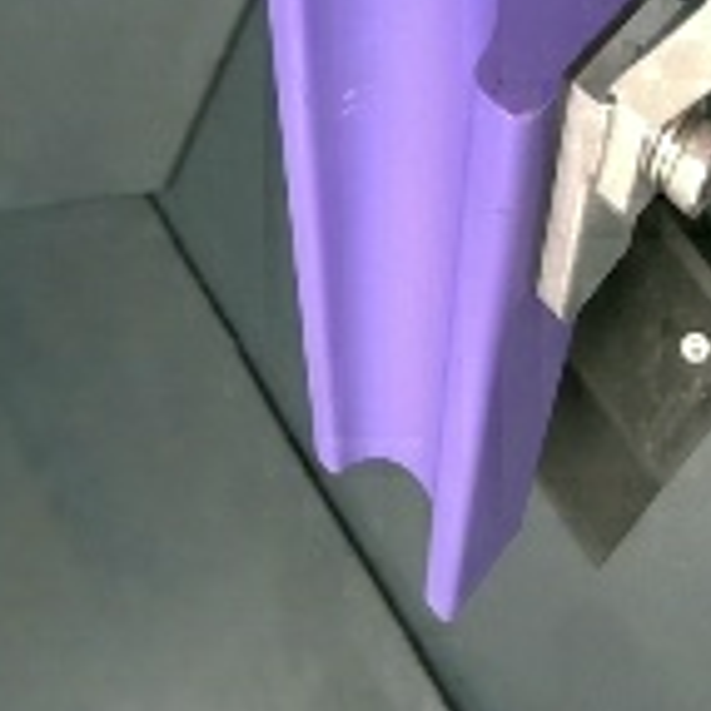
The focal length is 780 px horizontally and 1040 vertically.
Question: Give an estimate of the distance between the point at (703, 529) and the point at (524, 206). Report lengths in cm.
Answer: 26.6

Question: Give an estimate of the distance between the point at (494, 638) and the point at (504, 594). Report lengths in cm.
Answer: 2.0

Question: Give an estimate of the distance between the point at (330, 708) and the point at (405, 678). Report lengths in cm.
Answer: 4.0

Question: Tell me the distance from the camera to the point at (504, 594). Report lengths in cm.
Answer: 39.4

